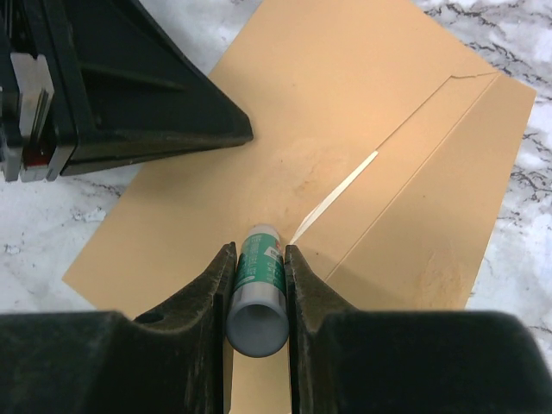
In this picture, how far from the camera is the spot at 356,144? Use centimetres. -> 16.5
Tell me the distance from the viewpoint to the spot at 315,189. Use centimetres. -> 16.8
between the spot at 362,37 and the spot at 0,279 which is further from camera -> spot at 0,279
